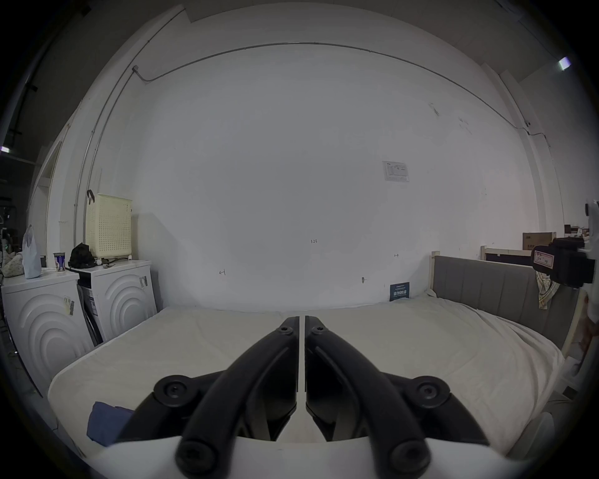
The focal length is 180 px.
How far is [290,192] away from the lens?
116.7 cm

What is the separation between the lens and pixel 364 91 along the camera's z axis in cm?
116.7

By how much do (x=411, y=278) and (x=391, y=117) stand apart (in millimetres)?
1365

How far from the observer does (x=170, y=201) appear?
1.152 meters

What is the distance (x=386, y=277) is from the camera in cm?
118.0

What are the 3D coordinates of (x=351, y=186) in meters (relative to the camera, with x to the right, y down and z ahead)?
(0.363, -0.379, 1.176)

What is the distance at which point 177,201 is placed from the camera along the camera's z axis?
115.3 centimetres

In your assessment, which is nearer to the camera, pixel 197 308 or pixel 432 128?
pixel 197 308

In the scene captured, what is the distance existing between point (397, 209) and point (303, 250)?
0.766m

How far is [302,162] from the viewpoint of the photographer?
116.7 cm

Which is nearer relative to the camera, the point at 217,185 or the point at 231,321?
the point at 231,321

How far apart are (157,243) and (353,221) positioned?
5.053ft

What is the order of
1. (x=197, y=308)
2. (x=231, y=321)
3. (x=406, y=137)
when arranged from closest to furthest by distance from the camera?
(x=231, y=321), (x=197, y=308), (x=406, y=137)

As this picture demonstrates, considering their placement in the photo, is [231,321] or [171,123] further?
[171,123]

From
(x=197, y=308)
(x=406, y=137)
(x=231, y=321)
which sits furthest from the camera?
(x=406, y=137)

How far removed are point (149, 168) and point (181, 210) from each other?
613 millimetres

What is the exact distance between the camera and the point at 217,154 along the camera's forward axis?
115.4cm

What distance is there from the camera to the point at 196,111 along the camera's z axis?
3.745 ft

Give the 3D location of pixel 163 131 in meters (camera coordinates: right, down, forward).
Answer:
(-1.290, -1.027, 1.137)

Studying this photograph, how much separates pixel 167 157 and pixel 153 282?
107.7 cm

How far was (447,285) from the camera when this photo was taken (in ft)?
3.008

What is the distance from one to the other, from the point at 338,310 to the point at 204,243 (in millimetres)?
1041

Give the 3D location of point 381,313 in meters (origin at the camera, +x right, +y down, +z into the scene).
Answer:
(0.498, 0.450, 0.954)
